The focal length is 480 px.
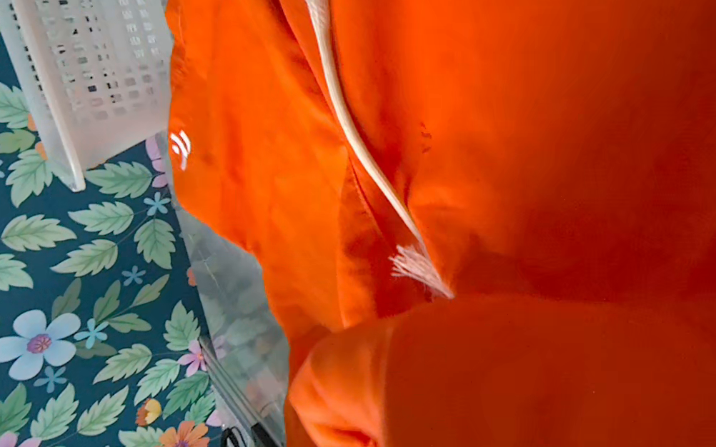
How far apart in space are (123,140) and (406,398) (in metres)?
0.442

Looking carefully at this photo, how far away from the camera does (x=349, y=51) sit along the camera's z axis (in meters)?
0.172

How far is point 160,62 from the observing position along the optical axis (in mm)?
480

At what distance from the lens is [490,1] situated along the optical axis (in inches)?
4.79

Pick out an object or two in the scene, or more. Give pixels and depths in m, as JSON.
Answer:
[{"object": "frayed white drawstring", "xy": [340, 105], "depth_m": 0.183}]

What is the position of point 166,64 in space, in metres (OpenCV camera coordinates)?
(-0.172, -0.142, 0.484)

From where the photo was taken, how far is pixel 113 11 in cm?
45.1

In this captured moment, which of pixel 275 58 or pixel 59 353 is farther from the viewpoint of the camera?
pixel 59 353

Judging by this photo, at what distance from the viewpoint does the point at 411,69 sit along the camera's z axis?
0.156m

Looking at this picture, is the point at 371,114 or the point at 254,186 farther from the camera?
the point at 254,186

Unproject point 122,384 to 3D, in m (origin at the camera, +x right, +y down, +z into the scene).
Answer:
(-0.336, 0.217, 0.871)

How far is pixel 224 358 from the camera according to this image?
2.607ft

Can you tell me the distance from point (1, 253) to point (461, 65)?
768 mm

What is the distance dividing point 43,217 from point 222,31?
0.544 metres

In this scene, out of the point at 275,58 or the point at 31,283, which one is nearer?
the point at 275,58

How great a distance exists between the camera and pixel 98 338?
0.836m

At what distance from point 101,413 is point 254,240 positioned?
62.0 centimetres

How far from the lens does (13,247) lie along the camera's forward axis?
29.42 inches
